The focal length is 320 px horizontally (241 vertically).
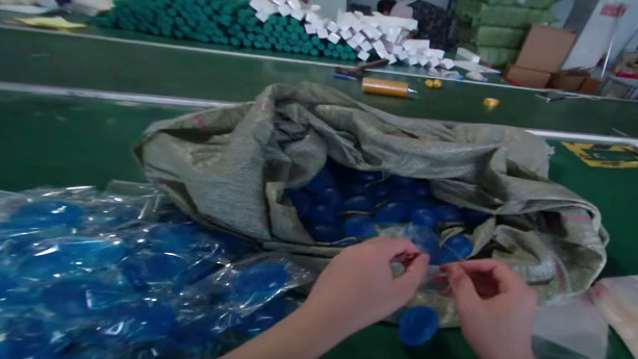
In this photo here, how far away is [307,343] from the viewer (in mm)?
219

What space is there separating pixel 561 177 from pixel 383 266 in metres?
0.668

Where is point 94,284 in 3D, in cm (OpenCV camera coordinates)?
(-20.3, 13.4, 35.9)

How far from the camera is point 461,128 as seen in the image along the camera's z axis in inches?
29.98

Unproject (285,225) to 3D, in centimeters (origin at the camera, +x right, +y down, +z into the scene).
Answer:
(-4.0, 7.5, 42.0)

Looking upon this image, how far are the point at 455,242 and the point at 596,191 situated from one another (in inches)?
18.43

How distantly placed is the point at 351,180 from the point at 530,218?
0.322 m

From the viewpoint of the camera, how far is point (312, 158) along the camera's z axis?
0.551 m

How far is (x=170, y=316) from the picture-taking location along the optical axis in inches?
13.70

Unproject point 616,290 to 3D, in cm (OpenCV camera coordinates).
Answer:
(38.9, 19.1, 32.0)

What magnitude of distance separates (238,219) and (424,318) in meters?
0.275

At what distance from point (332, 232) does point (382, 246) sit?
22.7cm

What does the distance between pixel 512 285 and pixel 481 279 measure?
0.039m

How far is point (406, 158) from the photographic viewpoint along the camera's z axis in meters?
0.554

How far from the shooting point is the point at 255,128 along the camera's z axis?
466 mm

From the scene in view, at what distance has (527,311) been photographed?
0.221m

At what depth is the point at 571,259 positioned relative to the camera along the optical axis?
0.390m

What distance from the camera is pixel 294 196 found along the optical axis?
0.521 metres
